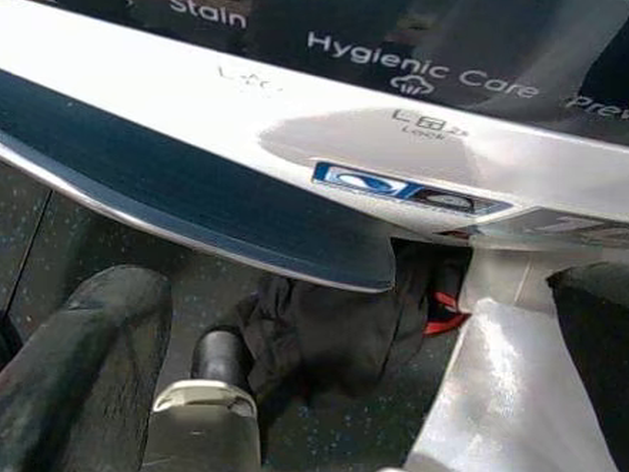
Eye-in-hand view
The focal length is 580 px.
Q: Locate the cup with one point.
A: no cup visible
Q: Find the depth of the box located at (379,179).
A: no box visible
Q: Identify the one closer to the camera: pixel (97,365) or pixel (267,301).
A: pixel (97,365)
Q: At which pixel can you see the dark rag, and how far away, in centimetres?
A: (328,335), 59.6 cm
